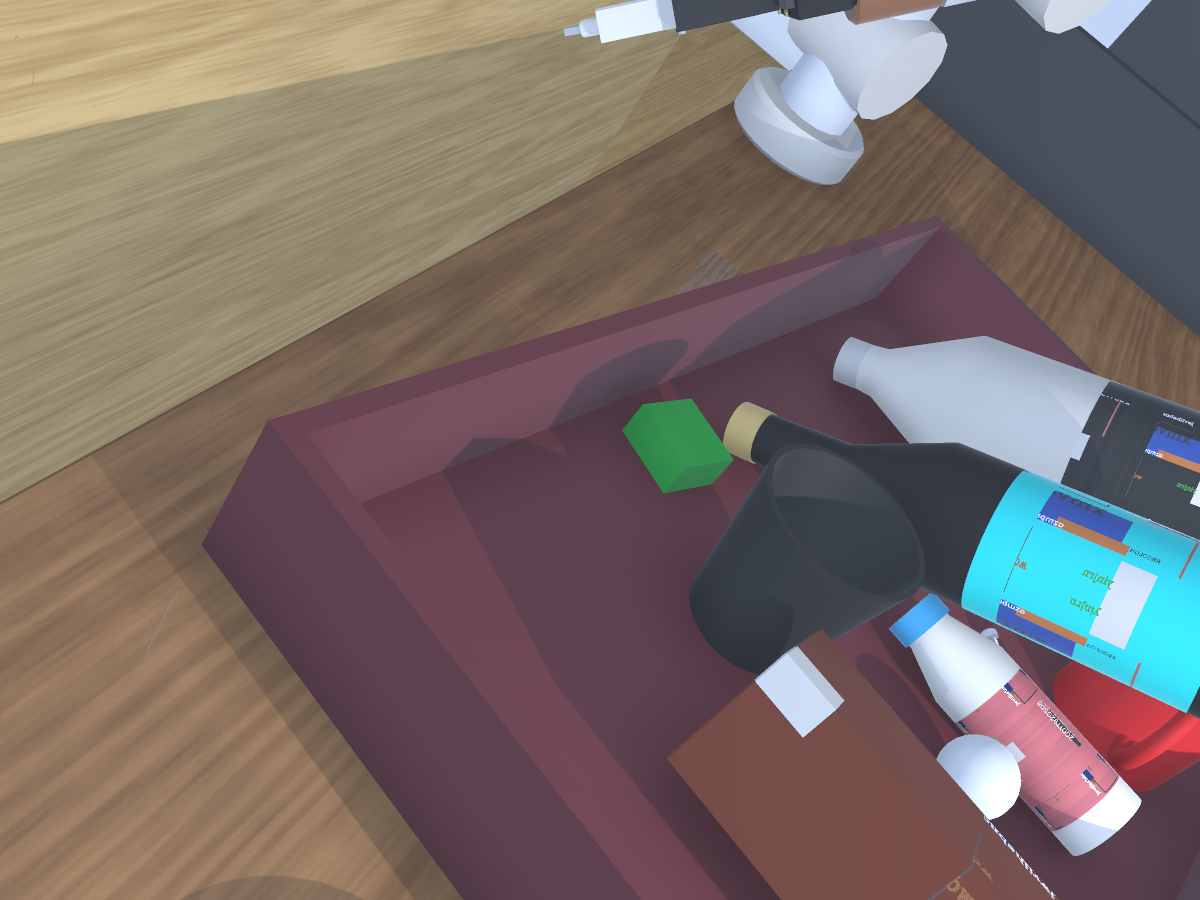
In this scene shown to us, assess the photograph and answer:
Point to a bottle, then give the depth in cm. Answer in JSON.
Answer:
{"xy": [1019, 725], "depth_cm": 61.7}

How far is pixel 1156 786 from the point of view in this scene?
2.299ft

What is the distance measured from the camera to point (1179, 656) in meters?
0.557

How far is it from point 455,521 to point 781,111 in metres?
0.556

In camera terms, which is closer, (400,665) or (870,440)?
(400,665)

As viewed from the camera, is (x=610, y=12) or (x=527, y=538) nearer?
(x=527, y=538)

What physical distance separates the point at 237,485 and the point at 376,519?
0.085 meters

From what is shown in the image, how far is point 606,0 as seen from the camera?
110.7 cm

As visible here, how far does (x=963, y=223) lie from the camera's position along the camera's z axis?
113.1 cm

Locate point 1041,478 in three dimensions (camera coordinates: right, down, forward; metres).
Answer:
(0.216, 0.014, 0.615)

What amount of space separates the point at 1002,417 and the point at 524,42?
516mm

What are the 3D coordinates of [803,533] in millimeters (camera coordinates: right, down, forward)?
(100, 41, 619)

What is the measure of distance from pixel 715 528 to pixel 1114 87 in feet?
2.635

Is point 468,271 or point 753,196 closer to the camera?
point 468,271

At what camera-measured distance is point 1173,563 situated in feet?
1.860

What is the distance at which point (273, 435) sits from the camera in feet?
1.443

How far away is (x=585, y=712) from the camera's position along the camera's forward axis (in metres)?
0.526

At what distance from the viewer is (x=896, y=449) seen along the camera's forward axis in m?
0.642
